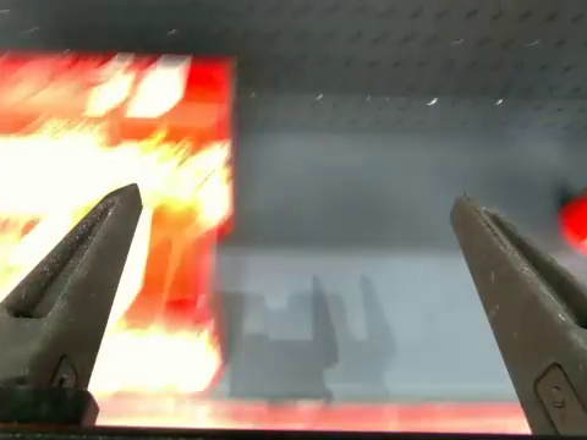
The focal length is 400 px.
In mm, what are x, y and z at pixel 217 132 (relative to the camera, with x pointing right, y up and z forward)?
(-52, 59, 268)

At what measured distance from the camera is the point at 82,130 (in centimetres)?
26.0

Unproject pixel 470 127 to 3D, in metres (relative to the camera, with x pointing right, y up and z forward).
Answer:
(0.205, 0.108, 0.483)

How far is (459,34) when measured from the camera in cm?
39.6

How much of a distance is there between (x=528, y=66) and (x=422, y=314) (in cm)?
28.4

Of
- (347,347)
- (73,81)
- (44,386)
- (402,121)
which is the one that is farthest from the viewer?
(402,121)

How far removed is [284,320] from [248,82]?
24.5 cm

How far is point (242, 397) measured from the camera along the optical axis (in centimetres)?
29.6

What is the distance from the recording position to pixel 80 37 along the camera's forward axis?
1.168 ft

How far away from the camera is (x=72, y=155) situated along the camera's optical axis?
0.276 metres

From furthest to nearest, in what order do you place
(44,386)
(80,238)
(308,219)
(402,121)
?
(402,121), (308,219), (80,238), (44,386)

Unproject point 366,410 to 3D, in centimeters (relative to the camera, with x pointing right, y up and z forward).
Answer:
(5.4, -14.3, 30.2)

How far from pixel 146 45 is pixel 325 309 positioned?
295mm

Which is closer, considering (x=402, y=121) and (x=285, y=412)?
(x=285, y=412)

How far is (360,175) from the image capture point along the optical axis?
43.0cm

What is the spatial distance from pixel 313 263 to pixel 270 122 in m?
0.182

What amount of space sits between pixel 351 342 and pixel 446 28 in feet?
1.000

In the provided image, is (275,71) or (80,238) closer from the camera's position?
(80,238)

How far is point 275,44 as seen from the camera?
0.386 metres

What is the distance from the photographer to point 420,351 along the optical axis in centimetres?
33.1

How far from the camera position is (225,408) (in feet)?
0.956

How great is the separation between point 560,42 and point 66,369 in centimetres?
49.4
